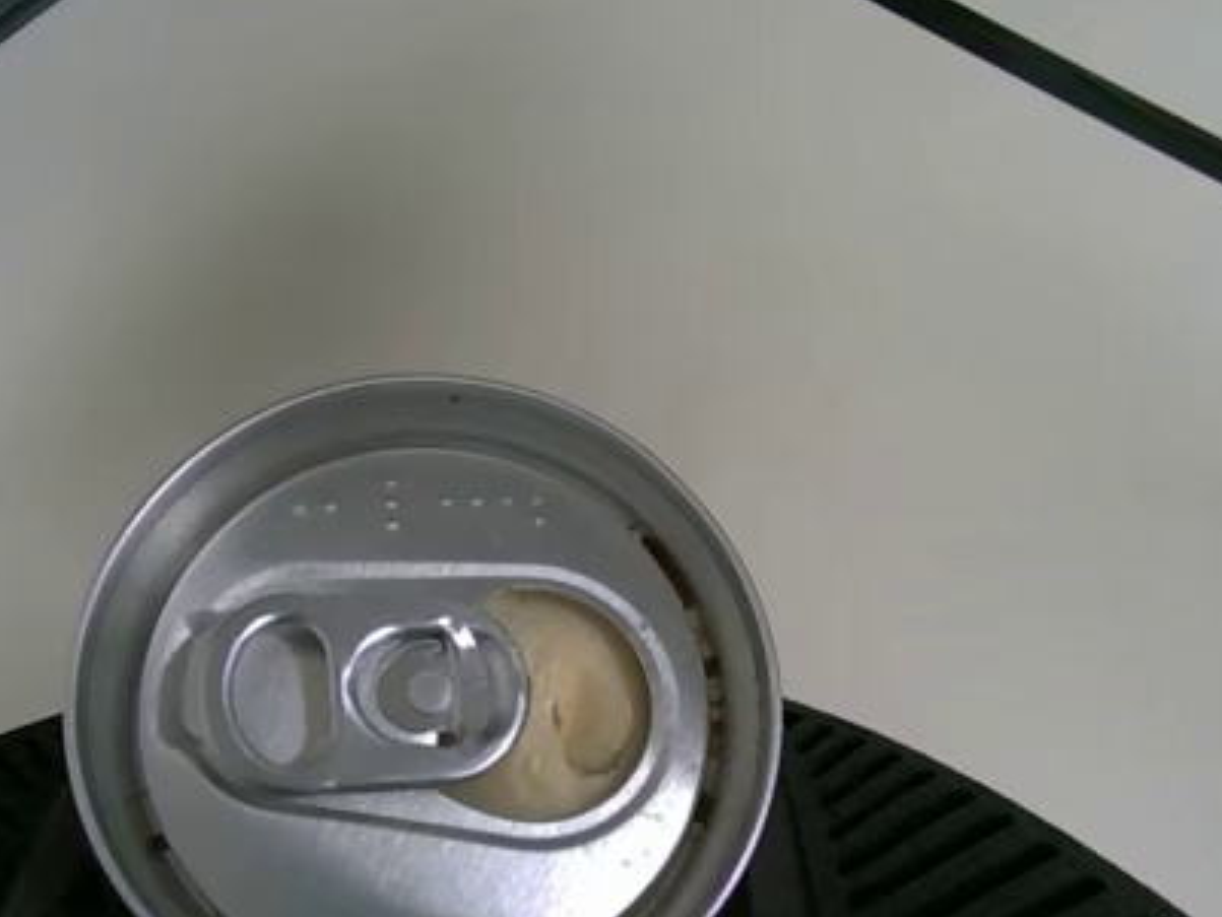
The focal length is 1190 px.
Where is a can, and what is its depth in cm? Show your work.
Pixel: (428, 720)
Opposite edges: (127, 903), (725, 545)
Span in pixels = sqrt((725 - 127)^2 + (903 - 545)^2) = 697 px
Actual span ≈ 6.1 cm
Depth = focal length * actual span / span in pixels = 1190 * 6.1 / 697 = 10.4 cm
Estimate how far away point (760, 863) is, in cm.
10.3
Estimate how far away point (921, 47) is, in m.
0.34
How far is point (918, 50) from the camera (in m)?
0.34
